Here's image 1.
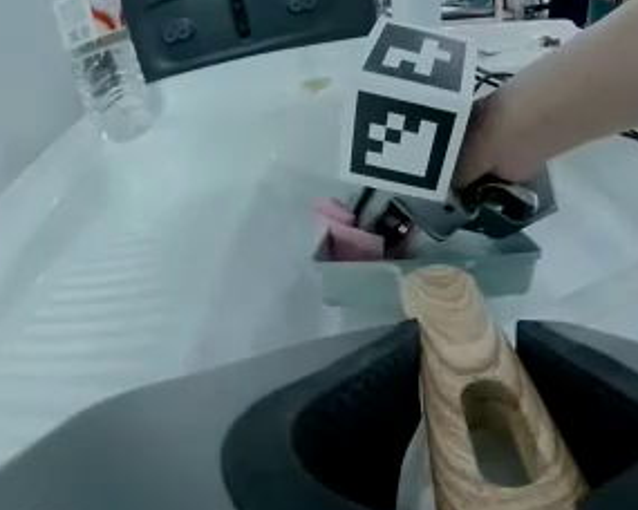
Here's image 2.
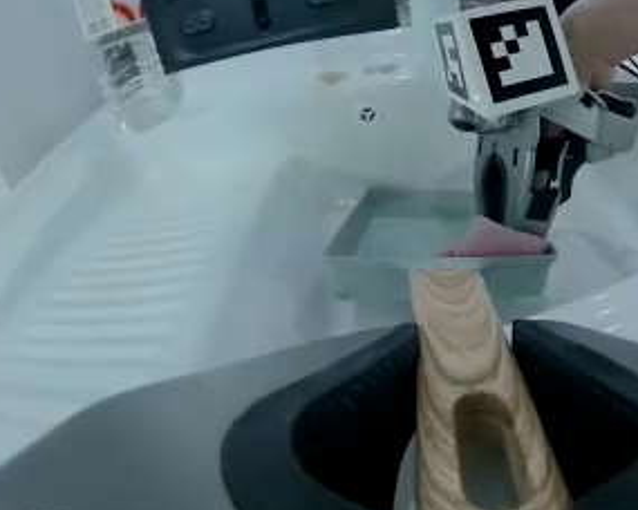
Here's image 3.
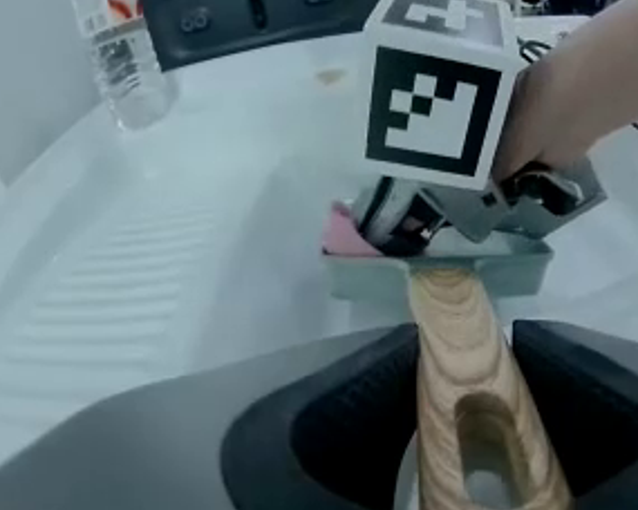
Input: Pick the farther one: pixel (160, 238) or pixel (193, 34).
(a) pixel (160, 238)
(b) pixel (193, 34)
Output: (b)
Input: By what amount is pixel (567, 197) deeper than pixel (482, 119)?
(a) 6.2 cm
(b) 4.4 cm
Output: (b)
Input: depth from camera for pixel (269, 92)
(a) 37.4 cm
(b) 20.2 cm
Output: (a)
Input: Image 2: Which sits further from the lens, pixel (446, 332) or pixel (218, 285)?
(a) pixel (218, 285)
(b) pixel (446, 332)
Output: (a)
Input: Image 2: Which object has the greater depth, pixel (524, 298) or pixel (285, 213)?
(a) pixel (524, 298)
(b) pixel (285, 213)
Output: (b)
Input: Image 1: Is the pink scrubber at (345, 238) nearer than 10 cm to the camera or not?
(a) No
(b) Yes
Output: (a)
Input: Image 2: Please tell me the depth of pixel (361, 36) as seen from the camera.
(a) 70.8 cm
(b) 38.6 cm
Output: (b)
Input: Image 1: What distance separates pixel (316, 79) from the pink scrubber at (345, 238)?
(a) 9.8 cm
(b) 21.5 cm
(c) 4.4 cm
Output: (b)
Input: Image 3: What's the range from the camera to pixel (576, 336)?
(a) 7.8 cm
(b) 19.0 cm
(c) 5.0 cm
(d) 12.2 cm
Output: (a)
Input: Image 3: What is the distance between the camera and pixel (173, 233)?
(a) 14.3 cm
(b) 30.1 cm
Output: (b)
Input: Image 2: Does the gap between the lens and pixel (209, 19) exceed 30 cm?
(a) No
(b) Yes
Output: (b)
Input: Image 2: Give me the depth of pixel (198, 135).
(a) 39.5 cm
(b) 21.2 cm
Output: (a)
